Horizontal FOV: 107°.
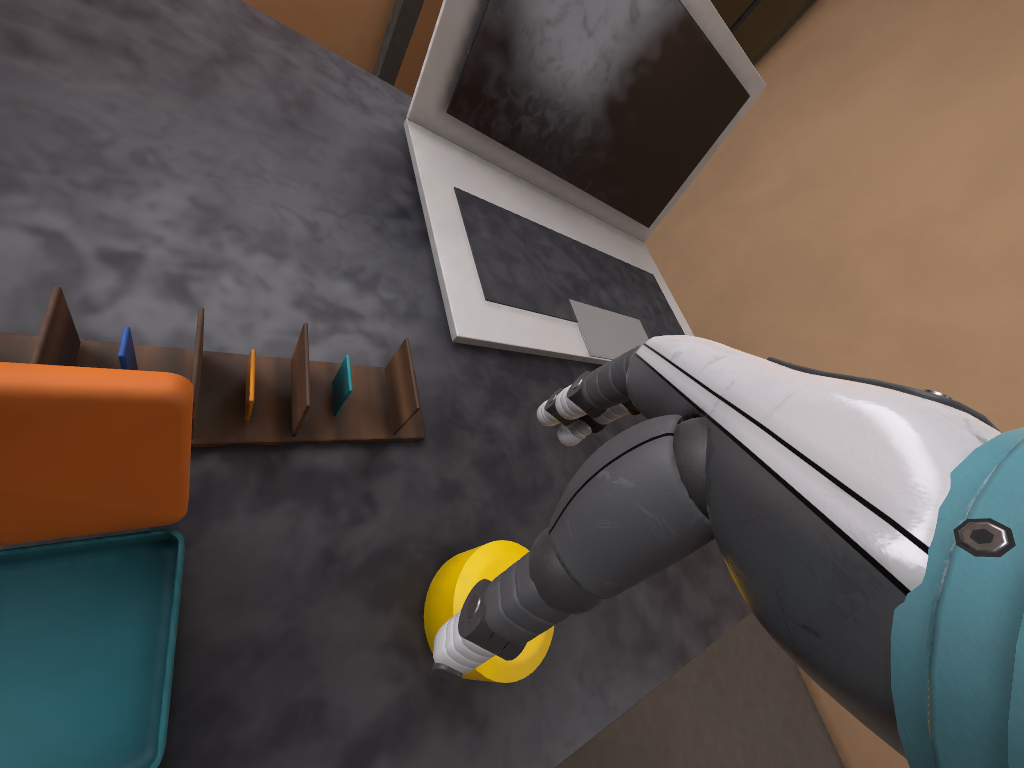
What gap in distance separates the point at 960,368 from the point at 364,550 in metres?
2.227

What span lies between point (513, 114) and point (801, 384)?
31.24 inches

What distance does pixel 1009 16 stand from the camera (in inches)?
56.92

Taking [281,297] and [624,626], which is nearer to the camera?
[281,297]

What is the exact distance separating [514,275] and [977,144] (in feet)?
7.116

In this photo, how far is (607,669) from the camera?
1.255ft

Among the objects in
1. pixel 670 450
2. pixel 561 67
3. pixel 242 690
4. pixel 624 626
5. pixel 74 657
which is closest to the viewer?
pixel 670 450

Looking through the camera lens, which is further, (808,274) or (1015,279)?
(808,274)

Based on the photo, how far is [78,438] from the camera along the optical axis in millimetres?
164

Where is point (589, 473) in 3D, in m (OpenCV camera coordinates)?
(0.018, 0.021, 0.090)

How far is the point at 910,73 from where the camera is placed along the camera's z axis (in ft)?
5.409

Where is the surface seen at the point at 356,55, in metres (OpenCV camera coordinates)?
(-0.691, -1.459, 1.681)

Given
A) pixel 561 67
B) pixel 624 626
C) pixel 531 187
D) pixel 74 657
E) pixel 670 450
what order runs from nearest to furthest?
pixel 670 450 < pixel 74 657 < pixel 624 626 < pixel 561 67 < pixel 531 187

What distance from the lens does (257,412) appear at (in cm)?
30.4

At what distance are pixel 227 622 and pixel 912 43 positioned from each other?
9.496ft

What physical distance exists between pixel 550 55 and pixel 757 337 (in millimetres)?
1916

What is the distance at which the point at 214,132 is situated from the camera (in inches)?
16.60

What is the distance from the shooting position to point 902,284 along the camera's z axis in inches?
64.02

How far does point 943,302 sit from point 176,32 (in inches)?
94.77

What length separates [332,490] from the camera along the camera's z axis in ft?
1.034

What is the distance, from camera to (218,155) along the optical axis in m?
0.410

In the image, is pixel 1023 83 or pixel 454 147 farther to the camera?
pixel 1023 83

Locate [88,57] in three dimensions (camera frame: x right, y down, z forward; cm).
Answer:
(-42.2, -32.5, 37.7)
